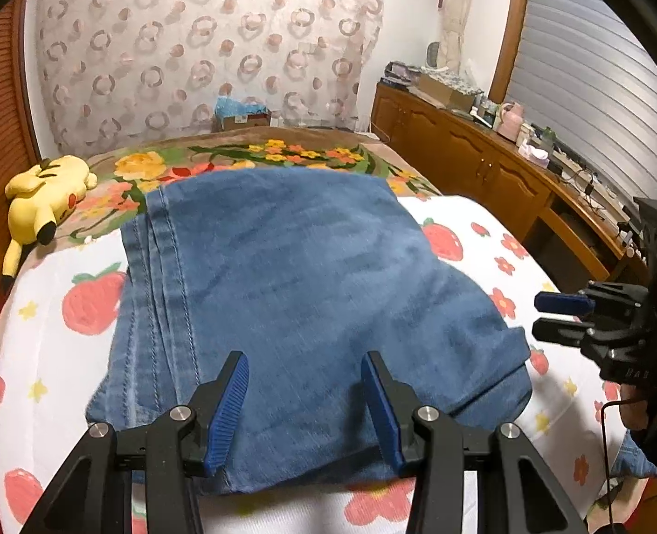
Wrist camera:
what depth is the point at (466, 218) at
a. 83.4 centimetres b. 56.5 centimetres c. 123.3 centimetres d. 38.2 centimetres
d.
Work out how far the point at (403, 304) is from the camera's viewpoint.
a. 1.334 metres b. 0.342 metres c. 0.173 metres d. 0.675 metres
c.
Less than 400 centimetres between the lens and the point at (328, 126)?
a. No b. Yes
b.
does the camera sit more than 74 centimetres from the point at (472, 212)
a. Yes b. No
b.
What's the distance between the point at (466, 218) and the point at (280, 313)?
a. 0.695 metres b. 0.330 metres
b.
